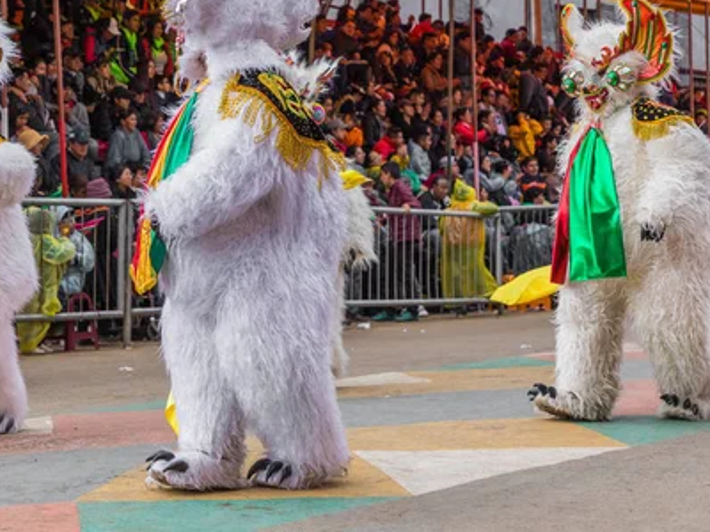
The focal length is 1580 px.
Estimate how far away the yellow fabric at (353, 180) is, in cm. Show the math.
Edge pixels: (341, 180), (370, 180)
True size: about 16.6 cm
Apparent size = 370 - 341 = 29 px
Depth = focal length * true size / apparent size = 1580 * 16.6 / 29 = 904.4 cm
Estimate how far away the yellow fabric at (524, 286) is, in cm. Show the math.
Edge pixels: (489, 300), (551, 274)
True size: about 34.4 cm
Apparent size = sqrt((551 - 489)^2 + (300 - 274)^2) = 67 px
Depth = focal length * true size / apparent size = 1580 * 34.4 / 67 = 811.2 cm
